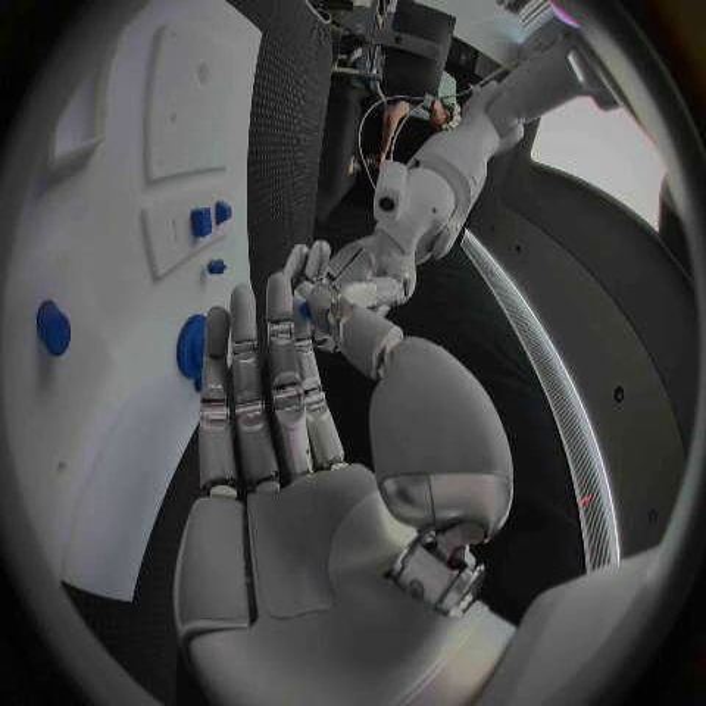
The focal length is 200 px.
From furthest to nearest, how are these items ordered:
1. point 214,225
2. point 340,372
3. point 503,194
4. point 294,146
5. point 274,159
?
point 503,194, point 340,372, point 294,146, point 274,159, point 214,225

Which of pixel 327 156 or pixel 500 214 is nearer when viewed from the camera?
pixel 327 156

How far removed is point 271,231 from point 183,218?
23.6 centimetres

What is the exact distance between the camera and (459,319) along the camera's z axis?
139.6cm

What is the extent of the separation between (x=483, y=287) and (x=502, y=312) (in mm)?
349

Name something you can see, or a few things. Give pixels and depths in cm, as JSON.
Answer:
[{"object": "disc", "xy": [193, 350], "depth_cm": 17.8}]

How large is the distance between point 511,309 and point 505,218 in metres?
0.911

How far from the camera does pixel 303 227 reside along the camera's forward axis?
21.63 inches

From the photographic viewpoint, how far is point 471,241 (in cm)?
234.8

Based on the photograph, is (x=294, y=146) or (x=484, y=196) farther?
(x=484, y=196)

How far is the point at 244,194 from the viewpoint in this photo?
0.727 ft

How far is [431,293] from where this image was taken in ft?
4.996

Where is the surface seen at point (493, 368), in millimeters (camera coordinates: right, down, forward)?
(1019, 91, 1158)

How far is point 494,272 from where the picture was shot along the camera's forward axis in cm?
192.2

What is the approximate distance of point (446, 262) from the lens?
6.485 feet

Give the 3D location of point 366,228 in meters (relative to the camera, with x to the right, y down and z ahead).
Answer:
(0.206, -1.064, 1.960)

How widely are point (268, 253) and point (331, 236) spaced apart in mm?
1470

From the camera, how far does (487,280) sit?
205.5cm
